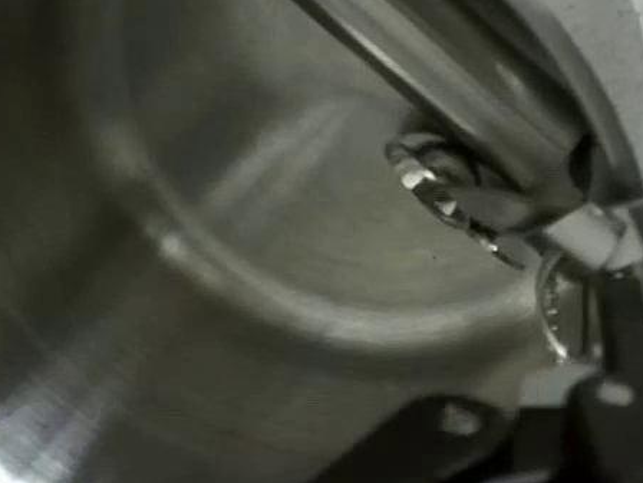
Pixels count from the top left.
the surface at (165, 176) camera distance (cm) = 30
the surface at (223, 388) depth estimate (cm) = 29
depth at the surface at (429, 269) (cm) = 30
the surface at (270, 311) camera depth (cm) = 31
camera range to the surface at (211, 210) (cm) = 31
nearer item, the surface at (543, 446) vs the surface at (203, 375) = surface at (543, 446)
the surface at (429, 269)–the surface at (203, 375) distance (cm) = 7
